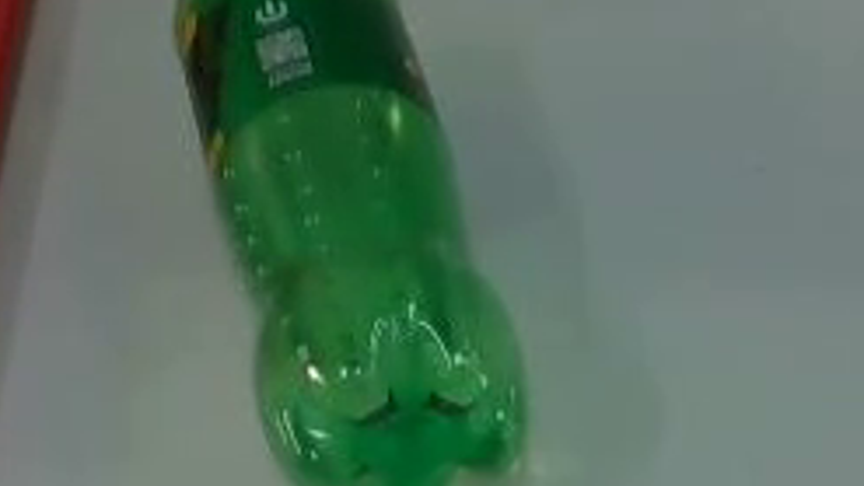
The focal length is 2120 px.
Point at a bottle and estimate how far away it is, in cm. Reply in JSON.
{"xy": [386, 344], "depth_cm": 47.7}
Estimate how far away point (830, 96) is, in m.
0.604
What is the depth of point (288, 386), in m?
0.481
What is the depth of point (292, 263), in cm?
49.9
